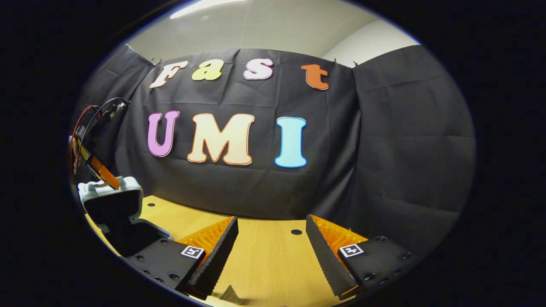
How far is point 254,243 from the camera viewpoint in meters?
0.450

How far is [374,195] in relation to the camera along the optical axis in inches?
23.99

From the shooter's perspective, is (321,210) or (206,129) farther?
(321,210)

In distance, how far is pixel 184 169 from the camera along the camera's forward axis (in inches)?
24.40

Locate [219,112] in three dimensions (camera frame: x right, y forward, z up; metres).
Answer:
(-0.290, 0.665, 0.273)

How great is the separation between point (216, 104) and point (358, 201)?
108.8cm

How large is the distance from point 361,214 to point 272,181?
2.055 feet

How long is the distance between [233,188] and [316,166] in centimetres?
46.4

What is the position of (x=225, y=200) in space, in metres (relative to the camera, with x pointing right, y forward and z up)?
(-0.250, 0.660, -0.263)

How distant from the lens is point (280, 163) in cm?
69.9

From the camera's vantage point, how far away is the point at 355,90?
81.2 centimetres

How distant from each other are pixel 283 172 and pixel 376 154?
0.588 m

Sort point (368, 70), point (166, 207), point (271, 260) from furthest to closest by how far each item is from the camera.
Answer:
point (368, 70)
point (166, 207)
point (271, 260)

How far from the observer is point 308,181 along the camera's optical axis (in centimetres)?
71.4

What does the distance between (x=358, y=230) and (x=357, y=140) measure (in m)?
0.689

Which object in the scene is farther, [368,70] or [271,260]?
[368,70]

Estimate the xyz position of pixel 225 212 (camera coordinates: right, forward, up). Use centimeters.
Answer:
(-26.0, 65.9, -34.8)

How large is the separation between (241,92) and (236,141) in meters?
0.340

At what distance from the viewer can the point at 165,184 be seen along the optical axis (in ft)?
1.909

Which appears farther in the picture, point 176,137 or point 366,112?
point 366,112

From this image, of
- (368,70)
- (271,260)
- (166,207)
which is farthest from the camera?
(368,70)

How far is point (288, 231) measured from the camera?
22.56 inches

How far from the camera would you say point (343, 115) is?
0.761 m
